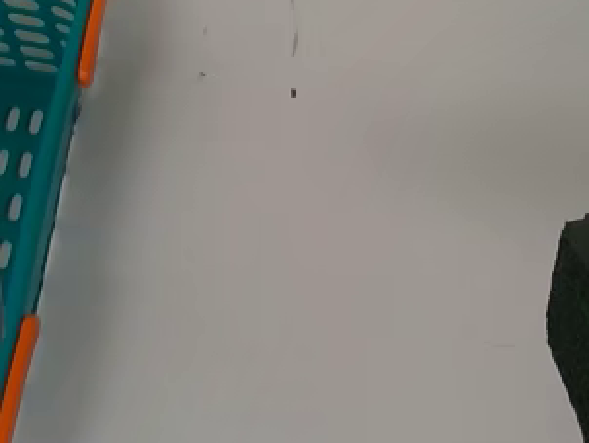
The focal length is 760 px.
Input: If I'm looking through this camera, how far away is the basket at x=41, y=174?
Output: 14.6 in
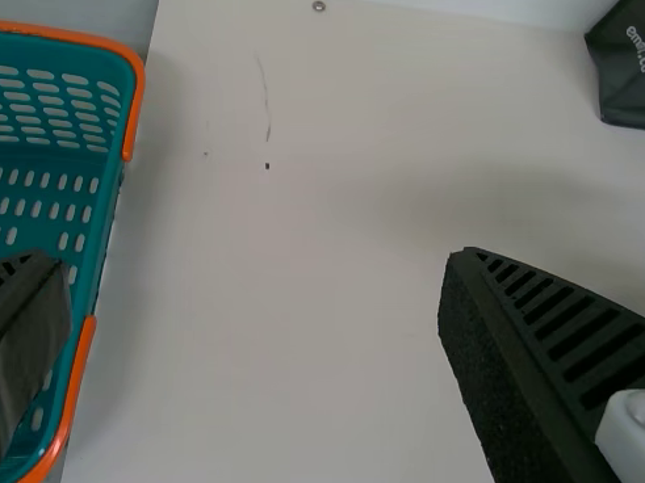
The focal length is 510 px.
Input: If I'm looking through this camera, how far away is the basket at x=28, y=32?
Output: 16.9 in
